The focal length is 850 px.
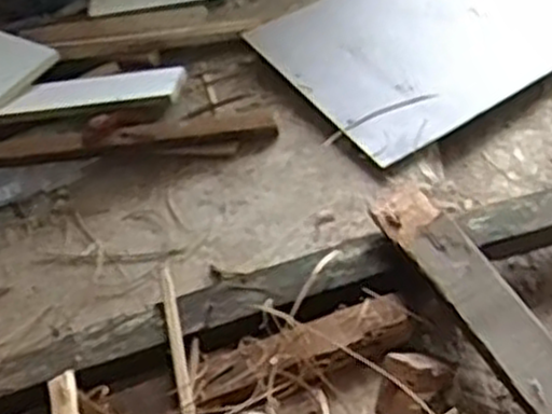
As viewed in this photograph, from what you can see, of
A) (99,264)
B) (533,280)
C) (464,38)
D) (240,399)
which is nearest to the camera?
(240,399)

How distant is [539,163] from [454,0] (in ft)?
1.113

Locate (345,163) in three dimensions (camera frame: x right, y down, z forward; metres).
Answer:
(0.093, -0.058, 1.127)

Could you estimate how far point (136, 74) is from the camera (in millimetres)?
1307

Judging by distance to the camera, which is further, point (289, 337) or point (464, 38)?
point (464, 38)

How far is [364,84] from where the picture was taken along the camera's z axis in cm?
120.3

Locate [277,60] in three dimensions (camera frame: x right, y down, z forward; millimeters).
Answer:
(3, -217, 1259)

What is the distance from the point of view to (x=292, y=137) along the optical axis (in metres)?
1.180

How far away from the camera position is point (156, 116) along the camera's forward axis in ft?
4.073

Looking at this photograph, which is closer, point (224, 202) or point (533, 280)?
point (533, 280)

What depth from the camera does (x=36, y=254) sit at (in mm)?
1167

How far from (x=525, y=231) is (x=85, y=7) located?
0.880 m

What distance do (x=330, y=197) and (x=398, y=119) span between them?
0.156 m

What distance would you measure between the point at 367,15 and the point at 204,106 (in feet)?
0.968

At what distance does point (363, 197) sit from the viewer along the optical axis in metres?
1.078

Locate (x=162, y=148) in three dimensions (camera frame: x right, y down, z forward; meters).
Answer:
(-0.160, -0.084, 1.234)

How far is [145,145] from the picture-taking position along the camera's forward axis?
1238 millimetres

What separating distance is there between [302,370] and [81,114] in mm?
558

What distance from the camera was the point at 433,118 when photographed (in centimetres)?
115.7

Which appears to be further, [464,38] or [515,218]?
[464,38]

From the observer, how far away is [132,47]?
135.0 cm

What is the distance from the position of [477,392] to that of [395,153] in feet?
1.128

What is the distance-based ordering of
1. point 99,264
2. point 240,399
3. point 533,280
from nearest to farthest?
point 240,399
point 533,280
point 99,264
